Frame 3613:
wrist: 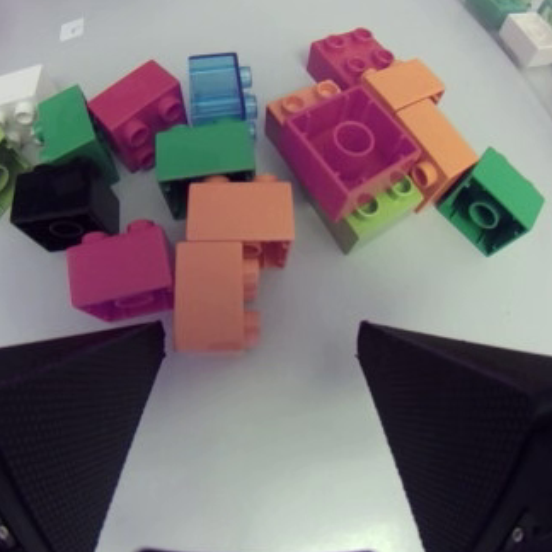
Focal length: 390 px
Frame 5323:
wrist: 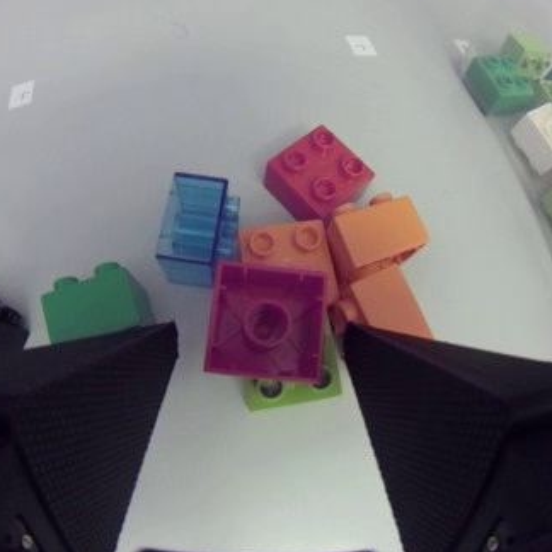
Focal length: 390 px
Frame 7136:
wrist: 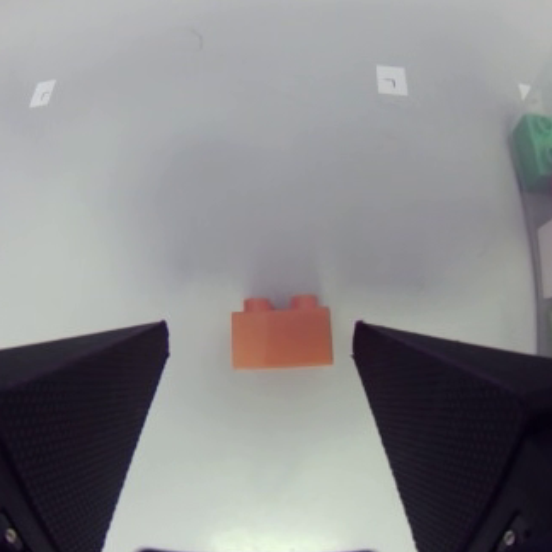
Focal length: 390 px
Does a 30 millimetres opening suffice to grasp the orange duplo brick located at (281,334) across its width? yep
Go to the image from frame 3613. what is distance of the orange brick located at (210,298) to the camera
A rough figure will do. Depth: 105 millimetres.
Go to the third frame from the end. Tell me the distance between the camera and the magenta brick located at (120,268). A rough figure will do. The magenta brick located at (120,268) sits about 107 millimetres away.
